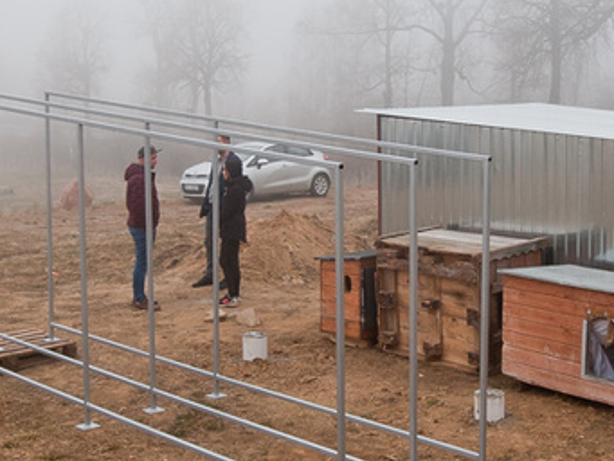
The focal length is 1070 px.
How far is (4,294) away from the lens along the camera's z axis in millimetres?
16069

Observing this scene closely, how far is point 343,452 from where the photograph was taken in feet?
22.6

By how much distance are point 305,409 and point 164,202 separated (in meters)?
15.5

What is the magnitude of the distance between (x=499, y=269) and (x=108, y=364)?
14.7ft

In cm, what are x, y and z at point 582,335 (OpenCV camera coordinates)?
(254, 98, 974)

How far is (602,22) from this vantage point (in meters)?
33.9

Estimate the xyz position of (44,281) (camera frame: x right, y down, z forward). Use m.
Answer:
(-3.93, 0.76, 16.90)

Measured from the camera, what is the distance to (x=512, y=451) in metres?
8.97

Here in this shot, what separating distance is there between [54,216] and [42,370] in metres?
12.3

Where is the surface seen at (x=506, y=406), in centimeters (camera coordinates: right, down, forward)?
(191, 167, 1016)

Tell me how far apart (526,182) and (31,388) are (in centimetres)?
563

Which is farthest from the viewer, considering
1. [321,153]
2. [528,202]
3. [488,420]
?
[321,153]

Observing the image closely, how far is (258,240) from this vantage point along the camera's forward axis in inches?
687

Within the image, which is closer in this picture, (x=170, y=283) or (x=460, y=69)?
(x=170, y=283)

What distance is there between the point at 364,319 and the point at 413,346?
5637 mm

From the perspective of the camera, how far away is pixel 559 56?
3496cm

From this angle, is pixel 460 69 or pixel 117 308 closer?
pixel 117 308

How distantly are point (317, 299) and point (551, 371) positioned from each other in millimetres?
5764

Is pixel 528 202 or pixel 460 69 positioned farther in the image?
pixel 460 69

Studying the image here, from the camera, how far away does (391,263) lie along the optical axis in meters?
11.9

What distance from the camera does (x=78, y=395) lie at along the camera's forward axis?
11312 millimetres

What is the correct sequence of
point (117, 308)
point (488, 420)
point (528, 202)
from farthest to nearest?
point (117, 308)
point (528, 202)
point (488, 420)

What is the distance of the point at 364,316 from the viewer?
40.9ft
